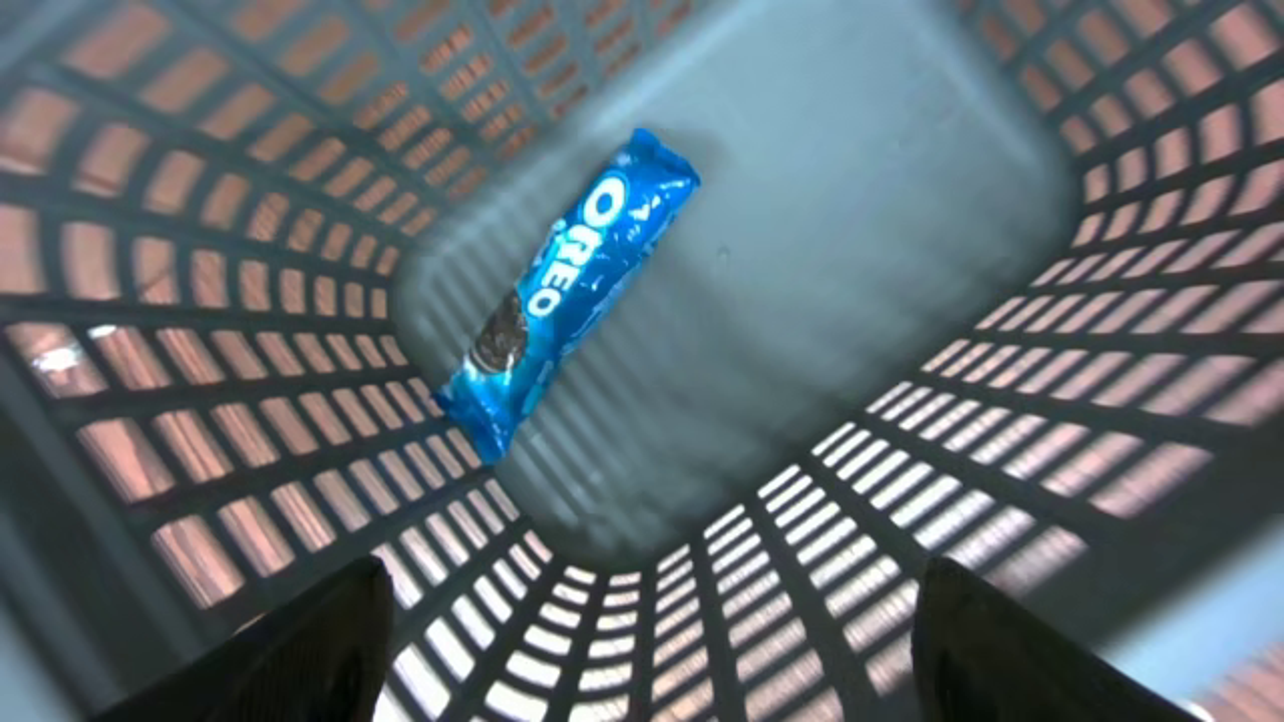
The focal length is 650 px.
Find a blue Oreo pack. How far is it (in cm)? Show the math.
Pixel: (604, 237)
Opposite edges: (463, 429), (667, 149)
Size in the image = √((667 − 463)² + (429 − 149)²) = 346 px
Actual size ≈ 18.7 cm
Depth = focal length × actual size / size in the image = 650 × 18.7 / 346 = 35.1 cm
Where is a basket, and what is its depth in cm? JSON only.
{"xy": [933, 357], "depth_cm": 34.6}
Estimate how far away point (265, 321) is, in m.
0.273
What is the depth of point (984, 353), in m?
0.307
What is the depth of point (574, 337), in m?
0.360
